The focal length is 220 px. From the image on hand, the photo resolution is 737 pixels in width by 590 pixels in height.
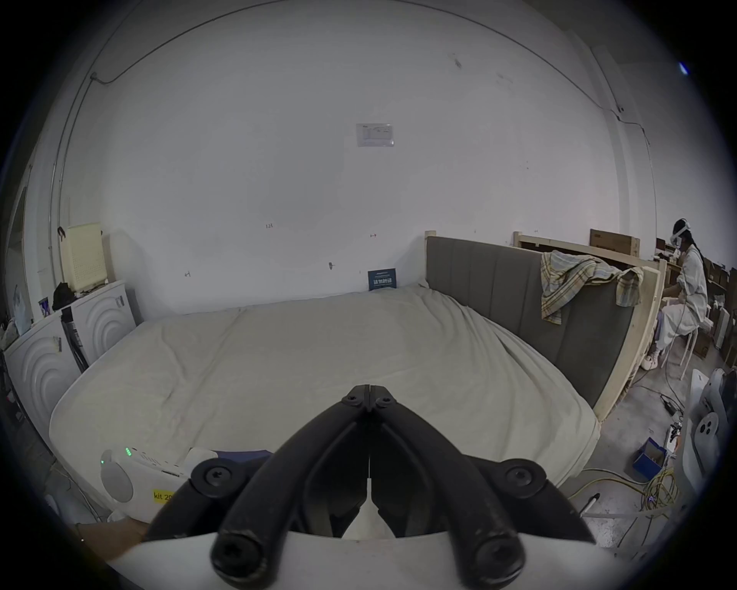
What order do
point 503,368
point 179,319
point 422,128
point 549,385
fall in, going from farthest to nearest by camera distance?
1. point 422,128
2. point 179,319
3. point 503,368
4. point 549,385

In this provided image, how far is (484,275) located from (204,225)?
1524 mm

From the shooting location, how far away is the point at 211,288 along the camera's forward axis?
117.4 cm

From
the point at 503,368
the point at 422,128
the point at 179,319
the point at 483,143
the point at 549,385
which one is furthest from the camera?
the point at 483,143

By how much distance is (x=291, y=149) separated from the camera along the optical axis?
1038mm

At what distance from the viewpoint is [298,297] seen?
130.1 centimetres

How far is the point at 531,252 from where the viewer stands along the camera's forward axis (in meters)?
0.506

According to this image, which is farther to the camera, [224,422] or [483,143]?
[483,143]

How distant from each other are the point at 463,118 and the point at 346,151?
35.72 inches

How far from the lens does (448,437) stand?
0.359 metres

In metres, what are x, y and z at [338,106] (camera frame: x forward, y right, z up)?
(0.992, -0.183, 1.151)

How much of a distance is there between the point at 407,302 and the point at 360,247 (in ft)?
1.535

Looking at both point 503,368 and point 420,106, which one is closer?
point 503,368

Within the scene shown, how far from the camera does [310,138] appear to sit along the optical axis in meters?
1.035

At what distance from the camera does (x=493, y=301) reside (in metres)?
0.688

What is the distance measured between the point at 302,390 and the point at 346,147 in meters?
1.258

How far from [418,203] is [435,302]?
0.675 metres

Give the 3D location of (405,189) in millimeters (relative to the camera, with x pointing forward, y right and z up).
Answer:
(1230, 228, 651)

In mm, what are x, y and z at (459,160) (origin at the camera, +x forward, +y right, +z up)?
(1222, 619, 920)

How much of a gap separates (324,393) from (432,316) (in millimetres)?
523

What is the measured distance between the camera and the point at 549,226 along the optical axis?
151.1cm

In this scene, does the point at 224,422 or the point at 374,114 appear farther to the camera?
the point at 374,114

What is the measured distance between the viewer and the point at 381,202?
1231 millimetres
